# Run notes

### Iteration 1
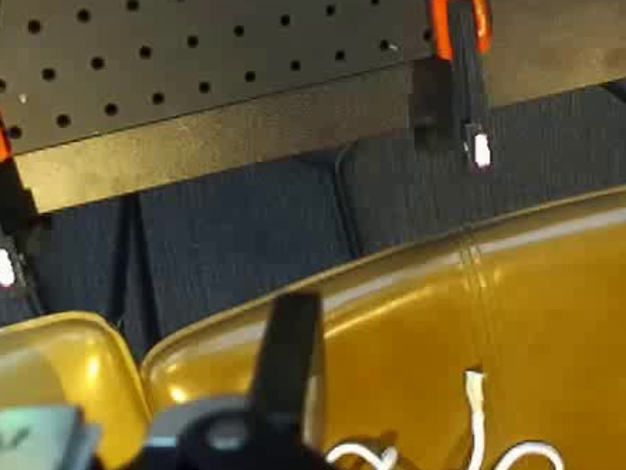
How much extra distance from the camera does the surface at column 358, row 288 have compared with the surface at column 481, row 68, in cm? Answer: 10.7 cm.
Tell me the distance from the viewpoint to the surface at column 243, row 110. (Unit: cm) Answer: 58.4 cm.
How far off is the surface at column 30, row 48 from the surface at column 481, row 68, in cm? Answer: 23.9 cm.

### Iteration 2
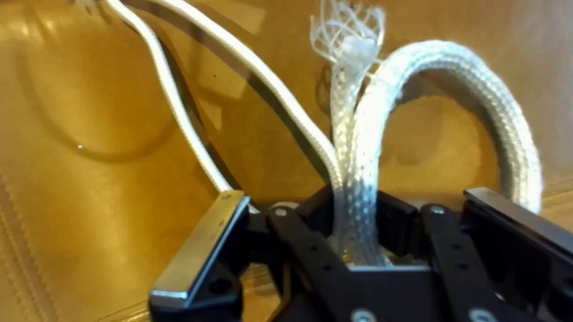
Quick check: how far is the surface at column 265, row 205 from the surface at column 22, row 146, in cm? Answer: 13.9 cm.
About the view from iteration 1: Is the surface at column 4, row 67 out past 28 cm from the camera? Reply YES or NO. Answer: YES.
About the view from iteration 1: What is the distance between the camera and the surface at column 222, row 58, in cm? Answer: 56.3 cm.
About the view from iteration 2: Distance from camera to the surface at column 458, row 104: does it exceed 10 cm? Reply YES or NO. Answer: YES.
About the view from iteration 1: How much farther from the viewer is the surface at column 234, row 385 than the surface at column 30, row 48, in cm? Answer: 10.8 cm.
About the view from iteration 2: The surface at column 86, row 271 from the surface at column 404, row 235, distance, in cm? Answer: 18.1 cm.
